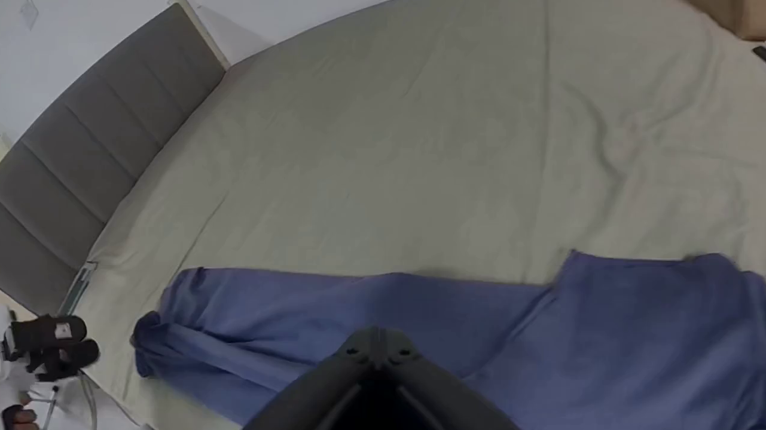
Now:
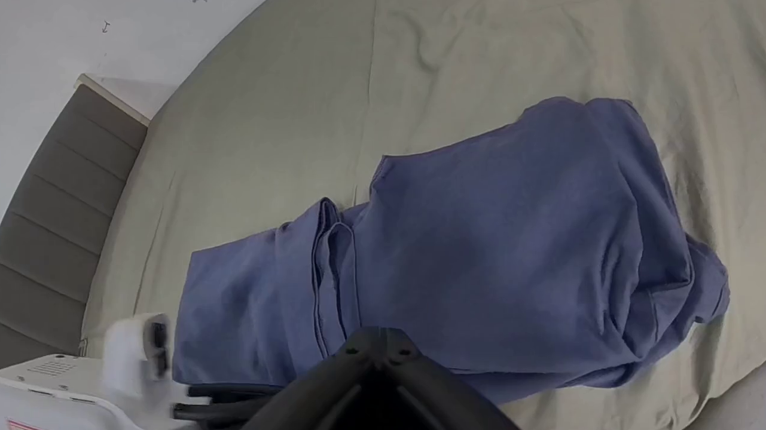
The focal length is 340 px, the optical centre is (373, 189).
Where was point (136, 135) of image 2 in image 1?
[213, 75]
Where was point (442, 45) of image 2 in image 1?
[623, 150]
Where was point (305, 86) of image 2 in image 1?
[461, 121]
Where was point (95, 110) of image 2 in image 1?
[182, 34]
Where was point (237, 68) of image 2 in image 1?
[361, 58]
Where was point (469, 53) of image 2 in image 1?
[649, 172]
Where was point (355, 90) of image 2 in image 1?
[526, 154]
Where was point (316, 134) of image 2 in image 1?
[475, 182]
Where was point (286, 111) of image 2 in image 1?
[434, 138]
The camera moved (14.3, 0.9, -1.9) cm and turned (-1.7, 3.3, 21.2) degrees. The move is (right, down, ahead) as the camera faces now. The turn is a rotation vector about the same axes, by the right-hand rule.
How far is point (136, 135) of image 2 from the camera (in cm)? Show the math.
In image 1: (213, 75)
Lens distortion: too large to triangulate
Depth ~ 115.4 cm
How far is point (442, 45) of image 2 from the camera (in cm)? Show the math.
In image 1: (623, 150)
Lens distortion: too large to triangulate
Depth ~ 32.8 cm
